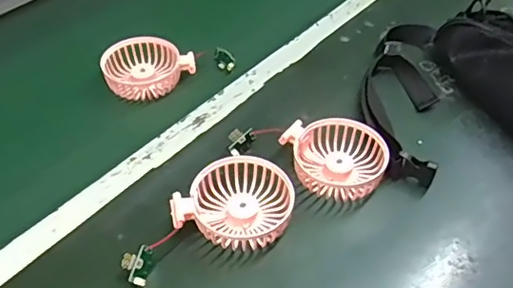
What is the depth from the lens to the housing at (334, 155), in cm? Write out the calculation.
Edges: (278, 143), (386, 143)
Actual span across the view: about 10.6 cm
Apparent span = 386 - 278 = 108 px
Focal length: about 540 px
Distance from the camera = focal length * actual span / apparent span = 540 * 10.6 / 108 = 53.0 cm
